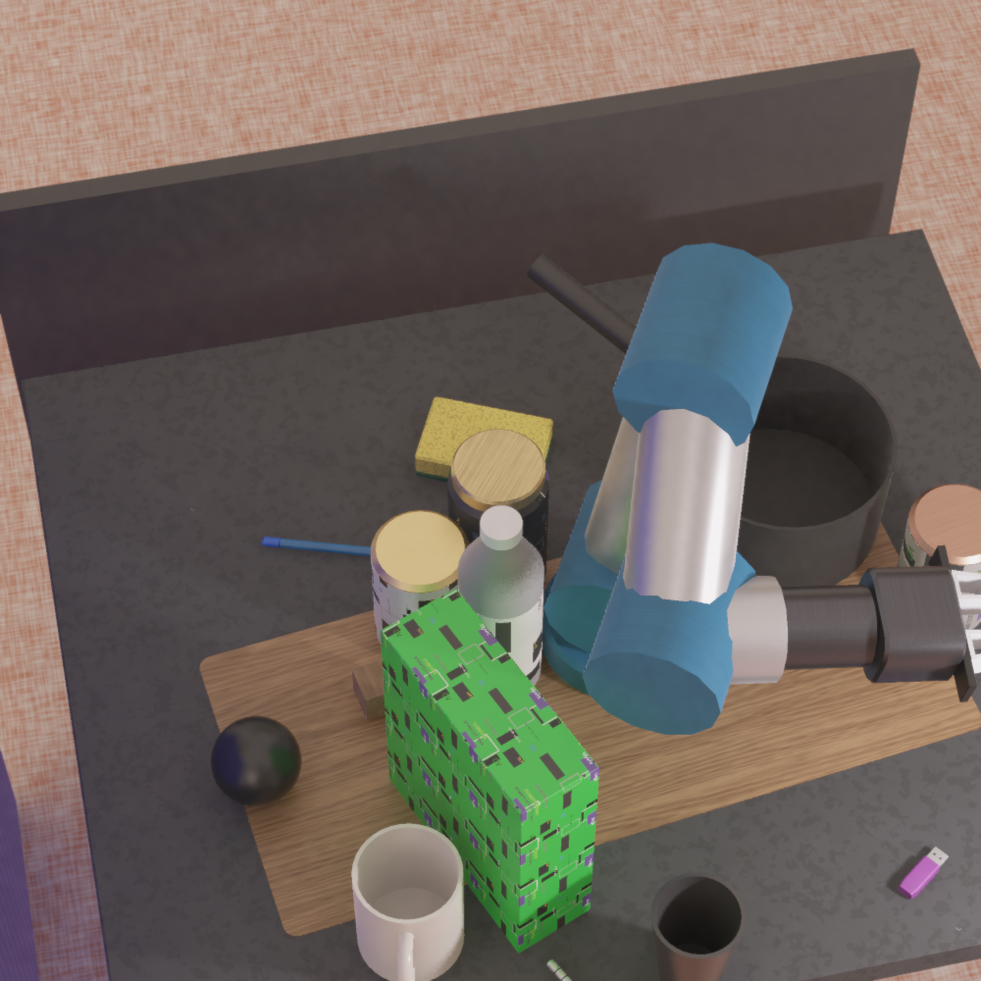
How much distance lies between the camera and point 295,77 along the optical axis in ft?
11.064

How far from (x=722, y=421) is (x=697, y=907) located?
1.213 feet

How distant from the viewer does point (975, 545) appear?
1.970m

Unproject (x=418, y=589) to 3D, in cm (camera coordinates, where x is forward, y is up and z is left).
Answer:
(195.0, -7.3, 5.3)

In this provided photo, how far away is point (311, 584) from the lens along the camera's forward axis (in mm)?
2082

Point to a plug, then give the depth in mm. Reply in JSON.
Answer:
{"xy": [922, 873], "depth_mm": 1924}

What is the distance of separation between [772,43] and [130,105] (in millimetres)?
824

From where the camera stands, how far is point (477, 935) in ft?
6.253

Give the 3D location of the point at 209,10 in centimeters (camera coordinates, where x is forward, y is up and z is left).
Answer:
(344.3, 62.4, 36.5)

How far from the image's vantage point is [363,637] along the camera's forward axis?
2.053 meters

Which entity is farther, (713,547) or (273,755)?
(273,755)

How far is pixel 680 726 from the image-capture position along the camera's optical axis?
1.772 meters

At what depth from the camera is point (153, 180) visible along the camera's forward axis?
2180mm

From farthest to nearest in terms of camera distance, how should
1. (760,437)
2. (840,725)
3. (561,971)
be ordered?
(760,437), (840,725), (561,971)

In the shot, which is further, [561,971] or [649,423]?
[561,971]

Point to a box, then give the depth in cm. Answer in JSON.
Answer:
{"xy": [490, 768], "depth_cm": 174.8}

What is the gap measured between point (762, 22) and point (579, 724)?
1.651 meters

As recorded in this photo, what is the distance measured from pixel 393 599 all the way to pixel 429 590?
3.3cm

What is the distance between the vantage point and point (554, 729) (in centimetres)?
176.5
